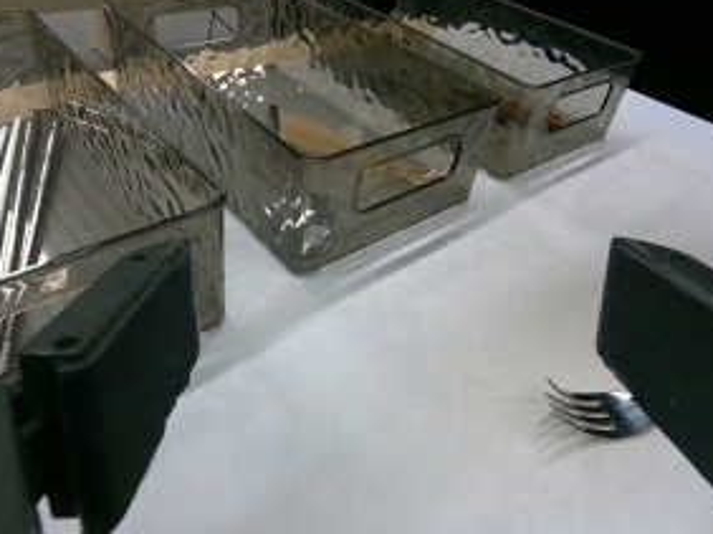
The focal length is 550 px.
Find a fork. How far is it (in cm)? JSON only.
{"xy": [603, 413], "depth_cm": 25.7}
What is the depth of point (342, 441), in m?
0.234
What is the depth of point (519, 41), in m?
0.529
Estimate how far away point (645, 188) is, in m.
0.432
